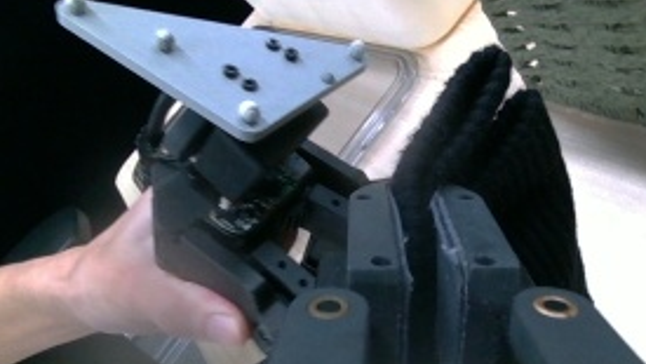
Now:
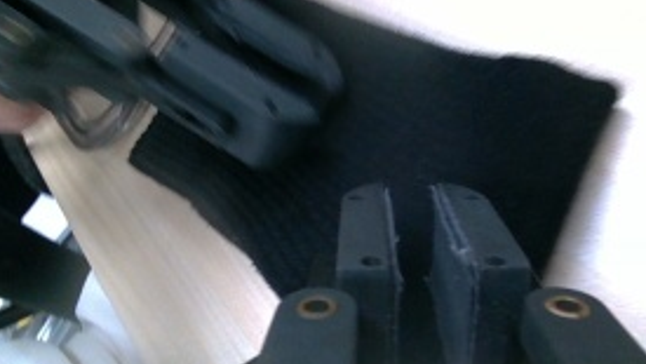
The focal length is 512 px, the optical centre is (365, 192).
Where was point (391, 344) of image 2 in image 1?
on the gripper
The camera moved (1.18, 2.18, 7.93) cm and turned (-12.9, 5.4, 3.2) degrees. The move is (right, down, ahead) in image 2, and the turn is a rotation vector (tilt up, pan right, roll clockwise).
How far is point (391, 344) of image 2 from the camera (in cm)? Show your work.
In image 1: it moves with the camera, so can't triangulate
Depth ~ 7.6 cm
